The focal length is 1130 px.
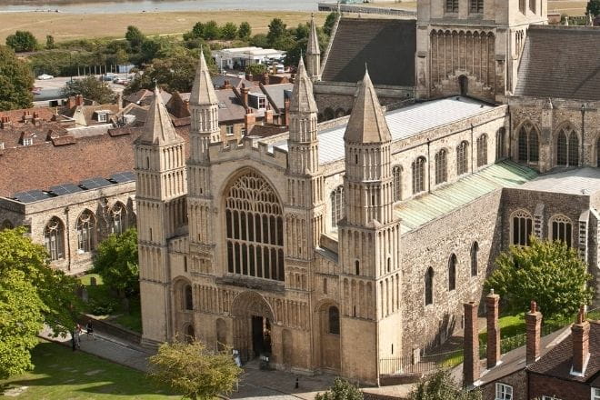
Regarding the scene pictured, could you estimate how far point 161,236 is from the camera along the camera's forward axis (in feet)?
191

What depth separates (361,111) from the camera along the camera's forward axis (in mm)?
50344

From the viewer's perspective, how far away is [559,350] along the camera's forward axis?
1639 inches

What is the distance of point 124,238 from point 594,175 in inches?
1083

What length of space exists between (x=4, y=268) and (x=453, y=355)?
22.6 meters

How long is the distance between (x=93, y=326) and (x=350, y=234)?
60.7ft

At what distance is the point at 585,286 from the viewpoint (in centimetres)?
5816

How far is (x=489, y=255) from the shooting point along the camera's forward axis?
2484 inches

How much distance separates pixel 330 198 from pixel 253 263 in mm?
5173

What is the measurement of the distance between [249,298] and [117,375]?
24.5 ft

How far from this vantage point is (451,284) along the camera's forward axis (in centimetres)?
5919

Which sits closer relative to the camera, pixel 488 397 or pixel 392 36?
pixel 488 397

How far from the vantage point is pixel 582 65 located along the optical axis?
225 ft

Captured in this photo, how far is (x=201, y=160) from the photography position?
5628cm

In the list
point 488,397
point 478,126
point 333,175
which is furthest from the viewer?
point 478,126

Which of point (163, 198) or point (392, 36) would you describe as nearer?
point (163, 198)

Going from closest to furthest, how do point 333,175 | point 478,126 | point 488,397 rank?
point 488,397 < point 333,175 < point 478,126

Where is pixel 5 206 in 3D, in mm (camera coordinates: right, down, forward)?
(-18500, 429, 70938)

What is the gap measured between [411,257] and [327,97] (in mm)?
25985

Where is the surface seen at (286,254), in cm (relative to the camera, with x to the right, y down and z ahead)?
(-63, 259, 5403)

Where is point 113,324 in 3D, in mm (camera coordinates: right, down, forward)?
(-10375, 6891, 62625)

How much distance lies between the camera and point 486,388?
43.7 metres
